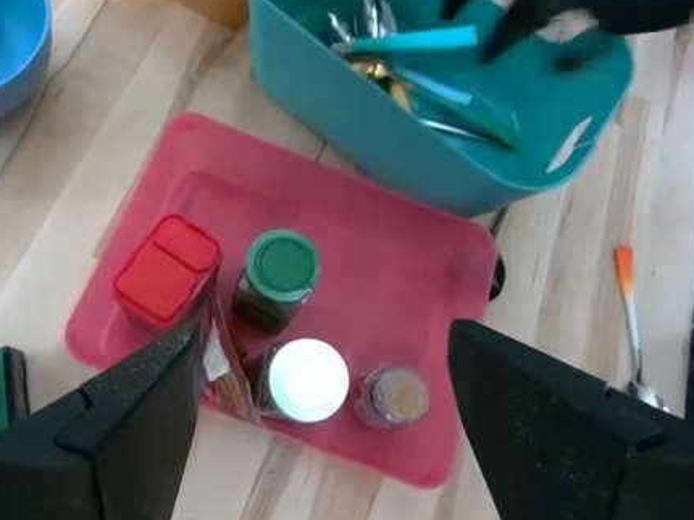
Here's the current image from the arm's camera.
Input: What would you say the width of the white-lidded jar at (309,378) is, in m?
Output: ~0.048 metres
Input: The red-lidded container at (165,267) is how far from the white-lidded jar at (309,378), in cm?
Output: ~10.9 centimetres
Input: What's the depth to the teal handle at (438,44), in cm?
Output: ~45.7 centimetres
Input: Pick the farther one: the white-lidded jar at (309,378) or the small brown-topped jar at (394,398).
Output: the small brown-topped jar
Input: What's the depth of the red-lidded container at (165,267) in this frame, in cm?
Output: ~31.6 centimetres
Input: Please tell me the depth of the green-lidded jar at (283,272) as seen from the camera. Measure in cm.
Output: ~30.0 centimetres
